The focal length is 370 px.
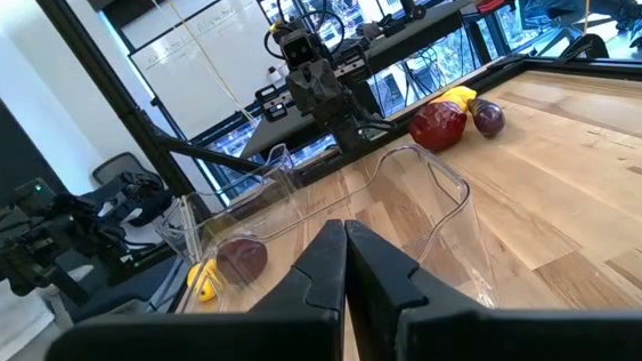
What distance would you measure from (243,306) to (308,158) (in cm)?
49.4

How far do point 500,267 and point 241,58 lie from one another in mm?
3198

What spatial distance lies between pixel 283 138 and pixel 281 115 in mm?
455

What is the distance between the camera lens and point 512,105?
23.99 inches

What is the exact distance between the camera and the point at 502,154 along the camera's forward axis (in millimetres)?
493

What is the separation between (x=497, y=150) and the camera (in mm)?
509

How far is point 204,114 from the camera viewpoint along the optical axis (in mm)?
3315

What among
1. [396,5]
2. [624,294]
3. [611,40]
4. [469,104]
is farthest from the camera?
[611,40]

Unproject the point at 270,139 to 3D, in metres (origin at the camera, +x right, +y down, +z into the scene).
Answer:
(-0.150, -0.121, 1.099)

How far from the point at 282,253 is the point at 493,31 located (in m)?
2.616

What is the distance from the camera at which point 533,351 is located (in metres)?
0.037

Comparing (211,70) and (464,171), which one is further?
(211,70)

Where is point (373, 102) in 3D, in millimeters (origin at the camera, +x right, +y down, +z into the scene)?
(148, -222, 1053)

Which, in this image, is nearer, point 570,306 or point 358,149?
point 570,306

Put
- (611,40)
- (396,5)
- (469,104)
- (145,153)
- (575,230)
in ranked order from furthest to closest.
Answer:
(611,40) → (396,5) → (145,153) → (469,104) → (575,230)

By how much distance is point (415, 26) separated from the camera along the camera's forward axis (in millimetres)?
1054

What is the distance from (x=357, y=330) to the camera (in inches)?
3.54

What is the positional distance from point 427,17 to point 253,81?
240.9cm

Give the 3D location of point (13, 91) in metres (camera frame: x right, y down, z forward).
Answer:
(-2.423, -0.695, 2.822)

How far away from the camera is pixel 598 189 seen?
35.1cm

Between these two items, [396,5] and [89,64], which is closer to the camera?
[89,64]

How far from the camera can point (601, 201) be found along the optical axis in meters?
0.335

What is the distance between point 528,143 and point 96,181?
363.7 centimetres
